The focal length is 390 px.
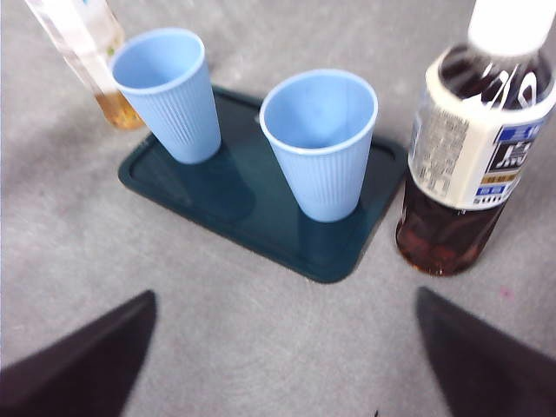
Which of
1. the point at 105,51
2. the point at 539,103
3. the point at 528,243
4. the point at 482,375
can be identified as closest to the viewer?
the point at 482,375

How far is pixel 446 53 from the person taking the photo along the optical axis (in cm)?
19.5

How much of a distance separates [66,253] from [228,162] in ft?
0.569

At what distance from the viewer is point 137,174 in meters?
0.403

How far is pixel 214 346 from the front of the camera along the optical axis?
30.2cm

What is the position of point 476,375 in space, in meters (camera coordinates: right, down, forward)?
(0.043, 0.038, 0.089)

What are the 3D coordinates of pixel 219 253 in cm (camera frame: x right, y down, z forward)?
(-5.8, 4.1, 34.5)

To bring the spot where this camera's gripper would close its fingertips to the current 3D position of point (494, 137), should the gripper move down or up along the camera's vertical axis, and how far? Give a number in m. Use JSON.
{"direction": "up", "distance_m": 0.061}

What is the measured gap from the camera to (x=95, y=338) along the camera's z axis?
9.1 centimetres

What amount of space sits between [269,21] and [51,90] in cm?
29.9

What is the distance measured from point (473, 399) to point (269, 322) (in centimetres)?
22.6

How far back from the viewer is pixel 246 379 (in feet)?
0.936

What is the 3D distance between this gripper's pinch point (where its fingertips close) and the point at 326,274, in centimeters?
19.5

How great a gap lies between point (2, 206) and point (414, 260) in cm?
41.2

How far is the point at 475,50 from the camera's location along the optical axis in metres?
0.170

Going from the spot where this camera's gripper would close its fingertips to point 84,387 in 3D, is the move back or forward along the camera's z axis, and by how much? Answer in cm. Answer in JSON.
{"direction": "back", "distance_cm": 3.7}

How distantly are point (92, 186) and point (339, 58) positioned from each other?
311 millimetres

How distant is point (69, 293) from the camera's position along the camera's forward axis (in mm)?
344

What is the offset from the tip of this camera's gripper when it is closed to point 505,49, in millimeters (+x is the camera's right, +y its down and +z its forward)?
(89, -94, 37)

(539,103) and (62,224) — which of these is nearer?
(539,103)

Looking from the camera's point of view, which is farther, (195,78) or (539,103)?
(195,78)

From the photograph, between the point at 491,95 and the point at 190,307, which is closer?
the point at 491,95

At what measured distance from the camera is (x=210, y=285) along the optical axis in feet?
1.080

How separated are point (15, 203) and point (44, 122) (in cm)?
12.0

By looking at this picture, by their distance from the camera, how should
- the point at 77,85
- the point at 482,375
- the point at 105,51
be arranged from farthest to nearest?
the point at 77,85, the point at 105,51, the point at 482,375

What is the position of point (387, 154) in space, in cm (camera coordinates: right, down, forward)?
(9.8, -5.1, 37.5)

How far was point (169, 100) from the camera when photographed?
0.322m
